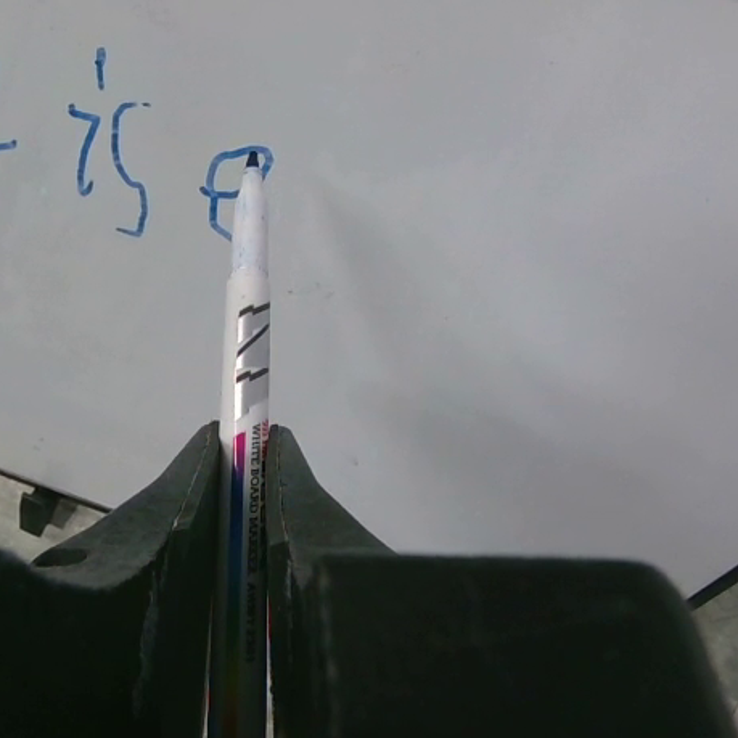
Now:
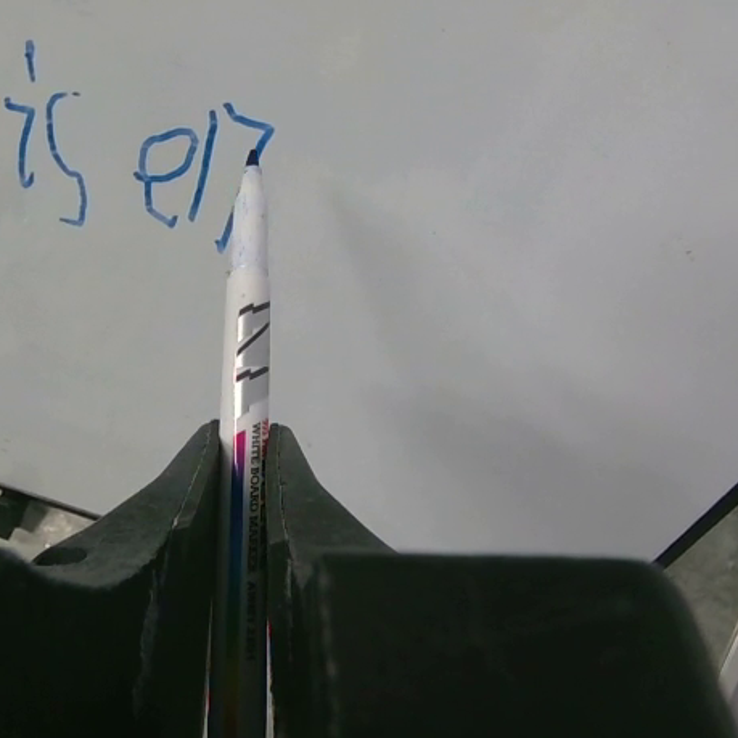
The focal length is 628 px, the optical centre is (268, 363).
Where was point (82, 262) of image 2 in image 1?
[137, 272]
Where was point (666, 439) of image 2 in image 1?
[732, 475]
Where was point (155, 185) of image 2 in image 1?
[221, 199]
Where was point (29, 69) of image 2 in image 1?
[98, 77]
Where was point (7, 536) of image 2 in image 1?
[39, 533]
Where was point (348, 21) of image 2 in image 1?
[448, 43]
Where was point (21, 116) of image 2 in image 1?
[85, 124]
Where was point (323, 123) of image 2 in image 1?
[410, 145]
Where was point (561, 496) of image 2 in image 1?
[614, 523]
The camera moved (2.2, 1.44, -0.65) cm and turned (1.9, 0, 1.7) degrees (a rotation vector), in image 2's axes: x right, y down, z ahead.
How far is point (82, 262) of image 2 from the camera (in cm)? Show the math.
Match in image 1: (137, 272)
Lens distortion: small
With the camera's turn undone = (137, 272) rotated by (-1.9, 0, -1.7) degrees = (135, 297)
Parallax in x = 135 − 82 = 53 px
Pixels from centre = 135 − 268 = -133 px
Depth = (focal length × move right − pixels from centre × move ahead) ÷ parallax = (628 × 2.2 − (-133) × (-0.65)) ÷ 53 = (1381.6 − 86.45) ÷ 53 = 1295.15 ÷ 53 = 24.4 cm
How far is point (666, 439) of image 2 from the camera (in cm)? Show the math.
Match in image 1: (732, 475)
Lens distortion: small
With the camera's turn undone = (732, 475) rotated by (-1.9, 0, -1.7) degrees = (738, 483)
Parallax in x = 738 − 666 = 72 px
Pixels from centre = 738 − 268 = 470 px
Depth = (focal length × move right − pixels from centre × move ahead) ÷ parallax = (628 × 2.2 − 470 × (-0.65)) ÷ 72 = (1381.6 − (-305.5)) ÷ 72 = 1687.1 ÷ 72 = 23.4 cm
